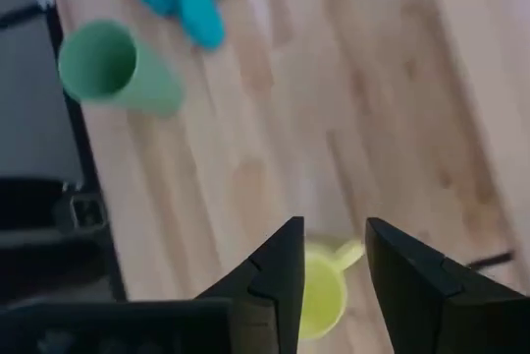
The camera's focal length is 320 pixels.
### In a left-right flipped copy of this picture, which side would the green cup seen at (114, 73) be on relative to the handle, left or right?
right

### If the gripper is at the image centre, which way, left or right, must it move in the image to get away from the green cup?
right

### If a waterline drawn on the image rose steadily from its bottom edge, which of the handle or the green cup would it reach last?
the green cup

